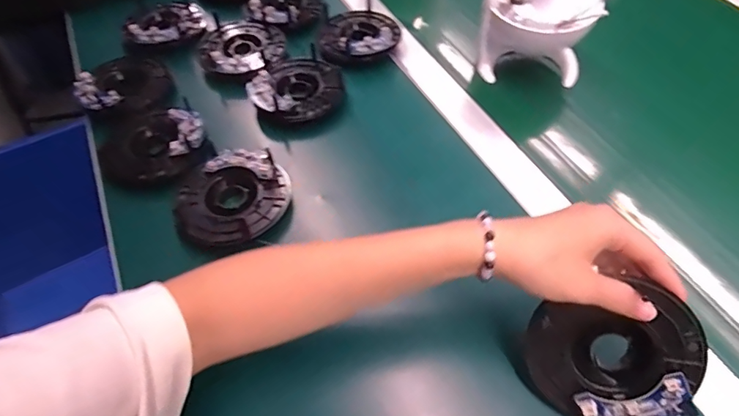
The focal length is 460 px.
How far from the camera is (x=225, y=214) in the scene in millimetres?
417

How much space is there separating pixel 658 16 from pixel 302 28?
30.28 inches

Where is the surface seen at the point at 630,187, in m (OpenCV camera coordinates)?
(0.616, -0.049, 1.079)

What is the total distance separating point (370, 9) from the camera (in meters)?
0.587

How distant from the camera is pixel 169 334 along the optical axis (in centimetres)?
25.1

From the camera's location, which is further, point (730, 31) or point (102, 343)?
point (730, 31)

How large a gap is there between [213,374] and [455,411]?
0.628 ft

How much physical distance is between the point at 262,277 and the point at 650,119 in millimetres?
1018

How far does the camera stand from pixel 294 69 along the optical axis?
0.531 metres

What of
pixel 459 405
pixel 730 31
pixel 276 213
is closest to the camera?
pixel 459 405

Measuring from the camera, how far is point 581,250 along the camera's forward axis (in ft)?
0.883

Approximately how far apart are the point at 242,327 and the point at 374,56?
14.54 inches

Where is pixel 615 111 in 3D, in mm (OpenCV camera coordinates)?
(555, -217, 1037)

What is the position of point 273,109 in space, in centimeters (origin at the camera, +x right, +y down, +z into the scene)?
(-10.0, -10.2, 48.3)

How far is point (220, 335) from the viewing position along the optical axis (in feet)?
0.931

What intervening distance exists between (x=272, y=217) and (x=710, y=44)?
3.115ft

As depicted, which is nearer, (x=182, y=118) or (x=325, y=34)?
(x=182, y=118)

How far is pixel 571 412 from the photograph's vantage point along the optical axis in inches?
11.98

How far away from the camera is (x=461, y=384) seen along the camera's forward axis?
33.1 cm

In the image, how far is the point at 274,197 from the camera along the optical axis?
42.4 centimetres

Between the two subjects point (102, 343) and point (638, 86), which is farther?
point (638, 86)

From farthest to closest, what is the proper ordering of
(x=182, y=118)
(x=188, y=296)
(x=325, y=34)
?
(x=325, y=34) > (x=182, y=118) > (x=188, y=296)

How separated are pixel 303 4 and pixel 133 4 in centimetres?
24.4
